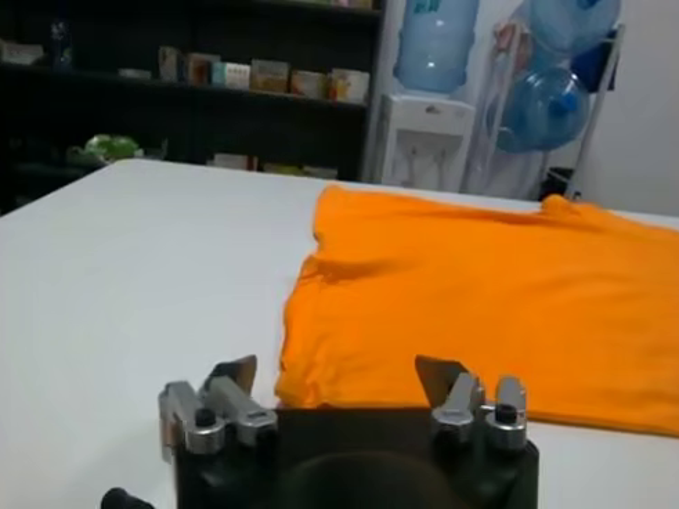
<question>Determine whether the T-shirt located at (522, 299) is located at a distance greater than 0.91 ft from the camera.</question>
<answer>yes</answer>
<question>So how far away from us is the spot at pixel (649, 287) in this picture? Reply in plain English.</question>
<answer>I'd say 1.4 ft.</answer>
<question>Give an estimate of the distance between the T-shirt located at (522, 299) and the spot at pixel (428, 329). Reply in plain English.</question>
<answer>About 0.4 ft.</answer>
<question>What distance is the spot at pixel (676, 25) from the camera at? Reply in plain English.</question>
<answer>Close to 6.1 ft.</answer>
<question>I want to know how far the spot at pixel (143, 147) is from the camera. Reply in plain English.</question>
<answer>That's 6.4 ft.</answer>
